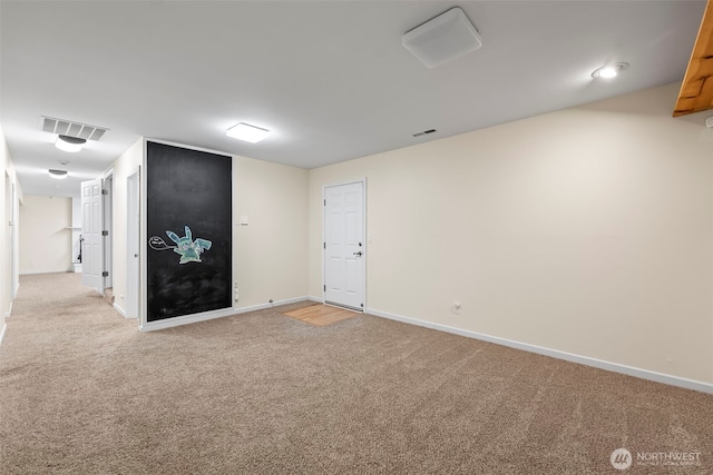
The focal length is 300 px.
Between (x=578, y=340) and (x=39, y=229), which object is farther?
(x=39, y=229)

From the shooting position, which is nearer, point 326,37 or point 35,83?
point 326,37

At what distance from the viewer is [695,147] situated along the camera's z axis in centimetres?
251

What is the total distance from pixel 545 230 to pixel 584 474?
7.41 ft

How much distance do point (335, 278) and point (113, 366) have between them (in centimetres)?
324

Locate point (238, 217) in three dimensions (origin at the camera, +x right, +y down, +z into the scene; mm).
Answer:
(-1894, -323, 4891)

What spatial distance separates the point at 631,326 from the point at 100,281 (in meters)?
7.96

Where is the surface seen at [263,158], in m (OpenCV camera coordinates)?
(-1.56, -1.32, 5.08)

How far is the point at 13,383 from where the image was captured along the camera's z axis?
2.55 m

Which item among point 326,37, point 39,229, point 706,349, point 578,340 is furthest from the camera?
point 39,229

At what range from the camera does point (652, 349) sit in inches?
105

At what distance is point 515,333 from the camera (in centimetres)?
344

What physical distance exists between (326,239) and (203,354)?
2.88m

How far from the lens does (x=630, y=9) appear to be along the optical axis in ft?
5.72

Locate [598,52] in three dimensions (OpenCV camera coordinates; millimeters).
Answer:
(1715, -1309, 2148)

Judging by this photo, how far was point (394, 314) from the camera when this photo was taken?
459cm

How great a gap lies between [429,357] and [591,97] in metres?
2.96

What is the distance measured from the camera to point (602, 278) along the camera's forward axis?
2.92 metres

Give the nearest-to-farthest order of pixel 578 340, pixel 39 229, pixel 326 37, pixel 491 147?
1. pixel 326 37
2. pixel 578 340
3. pixel 491 147
4. pixel 39 229

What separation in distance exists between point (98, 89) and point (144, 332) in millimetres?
2861

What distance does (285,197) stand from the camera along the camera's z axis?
5.53 m

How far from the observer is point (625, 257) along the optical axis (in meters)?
2.80
